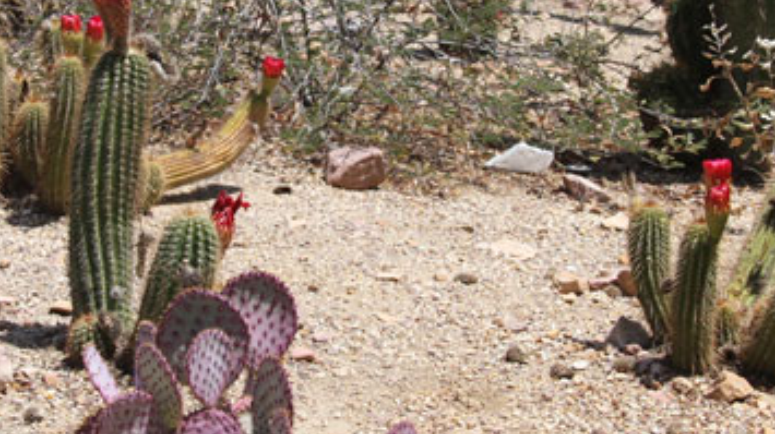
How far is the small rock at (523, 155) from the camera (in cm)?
627.3
